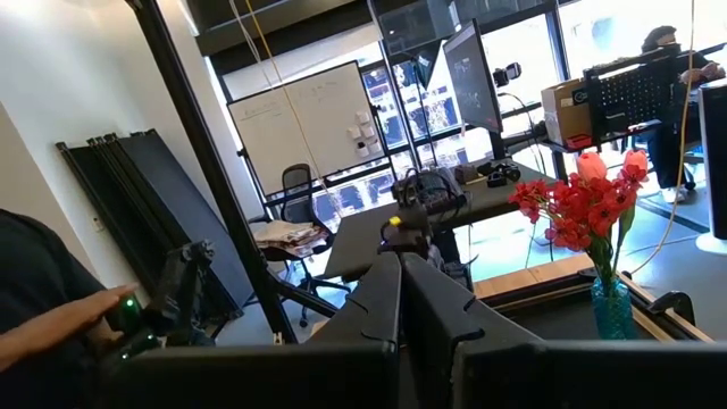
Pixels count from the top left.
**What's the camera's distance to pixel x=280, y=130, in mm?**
3260 millimetres.

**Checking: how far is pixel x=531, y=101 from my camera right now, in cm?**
352.4 centimetres.

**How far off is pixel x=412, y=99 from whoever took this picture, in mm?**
3464 millimetres.

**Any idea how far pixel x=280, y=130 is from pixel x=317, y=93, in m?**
0.458 metres.

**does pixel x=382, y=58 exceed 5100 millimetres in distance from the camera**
Nope.

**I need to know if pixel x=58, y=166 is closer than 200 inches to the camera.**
Yep.

